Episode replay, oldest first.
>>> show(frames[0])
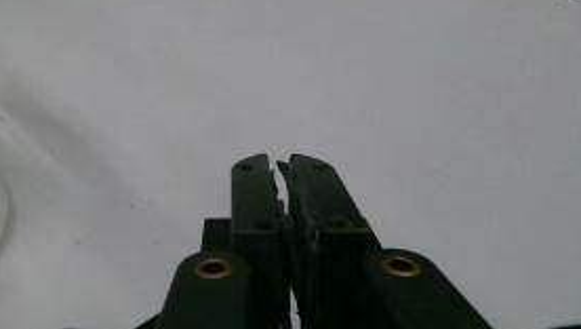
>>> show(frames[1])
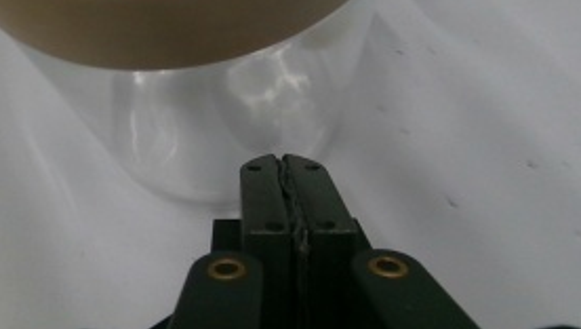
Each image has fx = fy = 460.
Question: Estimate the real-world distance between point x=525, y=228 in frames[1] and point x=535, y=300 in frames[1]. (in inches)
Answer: 0.8

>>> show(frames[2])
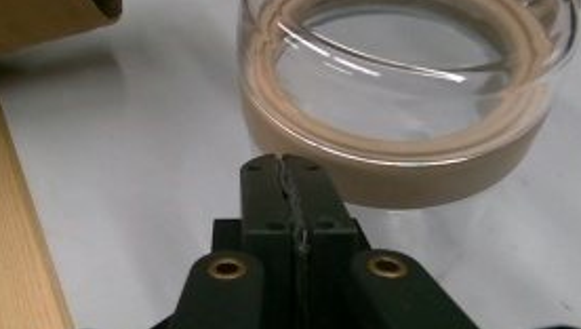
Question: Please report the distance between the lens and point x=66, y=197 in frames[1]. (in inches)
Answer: 5.3

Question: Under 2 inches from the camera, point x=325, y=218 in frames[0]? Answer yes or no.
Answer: No

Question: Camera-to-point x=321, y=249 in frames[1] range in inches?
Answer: 2.9

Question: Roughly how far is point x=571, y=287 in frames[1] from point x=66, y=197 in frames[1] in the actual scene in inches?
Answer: 5.8

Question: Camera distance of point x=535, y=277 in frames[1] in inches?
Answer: 5.2

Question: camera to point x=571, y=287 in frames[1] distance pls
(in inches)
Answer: 5.2

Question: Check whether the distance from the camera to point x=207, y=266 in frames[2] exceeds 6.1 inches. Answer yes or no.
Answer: No

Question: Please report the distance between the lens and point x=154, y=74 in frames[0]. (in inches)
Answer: 9.8

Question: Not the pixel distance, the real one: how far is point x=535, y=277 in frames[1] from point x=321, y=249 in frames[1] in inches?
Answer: 3.4

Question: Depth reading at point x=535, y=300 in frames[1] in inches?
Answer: 5.1

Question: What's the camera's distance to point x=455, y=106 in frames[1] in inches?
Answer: 6.0

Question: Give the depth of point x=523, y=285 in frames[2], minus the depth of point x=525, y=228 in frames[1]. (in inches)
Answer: 1.6

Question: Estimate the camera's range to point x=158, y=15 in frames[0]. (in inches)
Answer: 10.9

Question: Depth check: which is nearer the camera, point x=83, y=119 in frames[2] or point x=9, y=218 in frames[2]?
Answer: point x=9, y=218 in frames[2]

